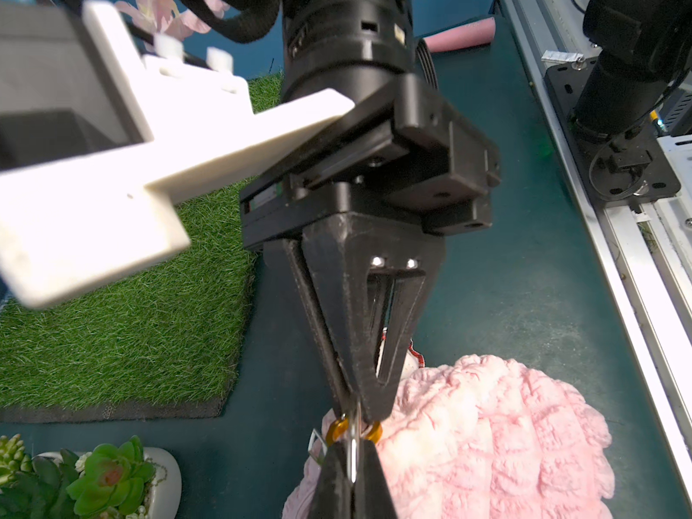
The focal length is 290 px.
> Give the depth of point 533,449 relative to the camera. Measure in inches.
About 4.5 inches.
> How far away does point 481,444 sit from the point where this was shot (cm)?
About 11.1 centimeters.
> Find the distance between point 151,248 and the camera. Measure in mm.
About 62 millimeters.
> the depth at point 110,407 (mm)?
About 296 millimeters.
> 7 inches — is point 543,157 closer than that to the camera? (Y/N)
N.
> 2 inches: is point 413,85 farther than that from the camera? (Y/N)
Y.
